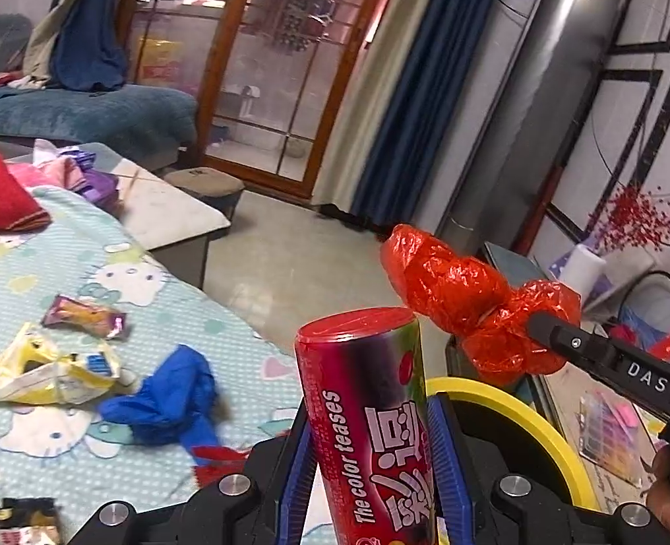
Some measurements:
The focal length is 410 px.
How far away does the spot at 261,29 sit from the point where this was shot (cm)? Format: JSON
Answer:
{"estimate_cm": 210.5}
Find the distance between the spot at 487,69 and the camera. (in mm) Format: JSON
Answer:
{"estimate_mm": 1803}
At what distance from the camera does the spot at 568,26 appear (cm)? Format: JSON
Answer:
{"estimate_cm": 129.5}
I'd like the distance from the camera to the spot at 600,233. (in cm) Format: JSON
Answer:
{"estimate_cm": 94.1}
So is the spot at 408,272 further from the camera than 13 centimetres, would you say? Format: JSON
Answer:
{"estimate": true}
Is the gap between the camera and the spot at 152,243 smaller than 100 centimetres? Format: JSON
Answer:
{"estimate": true}
